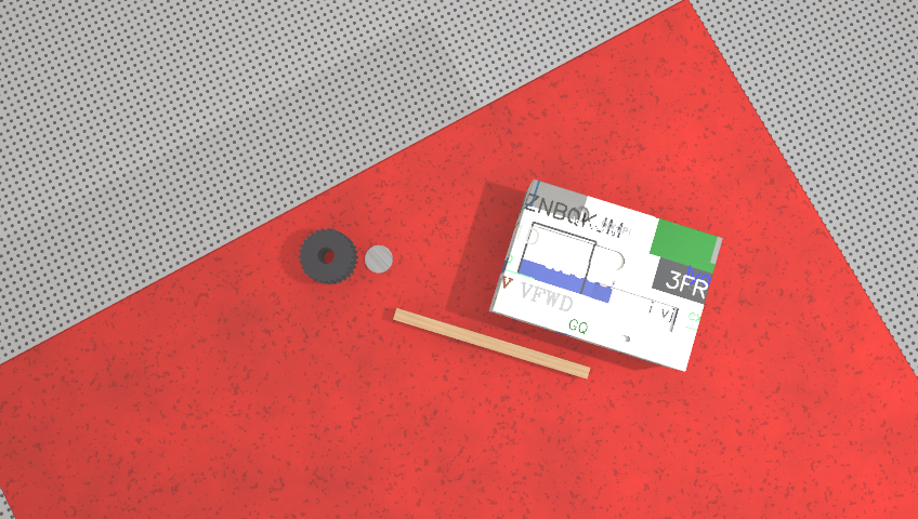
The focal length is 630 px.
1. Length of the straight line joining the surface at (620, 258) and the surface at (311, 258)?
approximately 0.222 meters
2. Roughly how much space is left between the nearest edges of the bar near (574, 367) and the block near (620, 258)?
approximately 0.017 meters
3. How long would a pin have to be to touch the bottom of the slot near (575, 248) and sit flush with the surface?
approximately 0.003 meters
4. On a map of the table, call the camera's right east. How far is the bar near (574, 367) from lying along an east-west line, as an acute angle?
approximately 17 degrees
